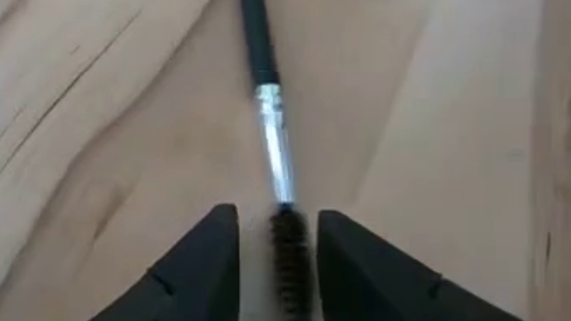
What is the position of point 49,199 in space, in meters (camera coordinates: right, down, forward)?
(-0.046, 0.008, 0.102)

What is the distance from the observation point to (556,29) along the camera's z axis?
0.163m

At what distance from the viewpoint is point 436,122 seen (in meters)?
0.136

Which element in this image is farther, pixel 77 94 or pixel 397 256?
pixel 77 94

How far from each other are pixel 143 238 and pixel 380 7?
0.091m

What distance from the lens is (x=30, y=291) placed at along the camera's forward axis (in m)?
0.094

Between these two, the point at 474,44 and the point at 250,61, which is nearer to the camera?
the point at 250,61

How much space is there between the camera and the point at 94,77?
11.7 cm

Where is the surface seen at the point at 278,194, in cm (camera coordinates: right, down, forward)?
(-0.2, 0.7, 11.6)

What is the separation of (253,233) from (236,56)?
4.5 centimetres

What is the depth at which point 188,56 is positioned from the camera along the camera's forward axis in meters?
0.127

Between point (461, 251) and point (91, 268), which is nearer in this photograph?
point (91, 268)

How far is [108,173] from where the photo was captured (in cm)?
10.8

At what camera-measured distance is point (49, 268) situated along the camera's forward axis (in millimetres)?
97

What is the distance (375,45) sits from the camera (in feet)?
0.469

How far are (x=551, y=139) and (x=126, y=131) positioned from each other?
10.4cm

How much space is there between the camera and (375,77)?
138mm

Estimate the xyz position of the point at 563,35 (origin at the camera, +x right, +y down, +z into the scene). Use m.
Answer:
(0.080, -0.036, 0.163)

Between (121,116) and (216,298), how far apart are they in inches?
2.25

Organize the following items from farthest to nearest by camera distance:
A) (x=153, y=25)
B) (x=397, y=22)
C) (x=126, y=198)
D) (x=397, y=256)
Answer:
(x=397, y=22)
(x=153, y=25)
(x=126, y=198)
(x=397, y=256)

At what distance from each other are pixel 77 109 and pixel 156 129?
17 mm

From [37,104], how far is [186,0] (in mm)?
47

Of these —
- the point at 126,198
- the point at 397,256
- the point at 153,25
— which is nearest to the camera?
the point at 397,256
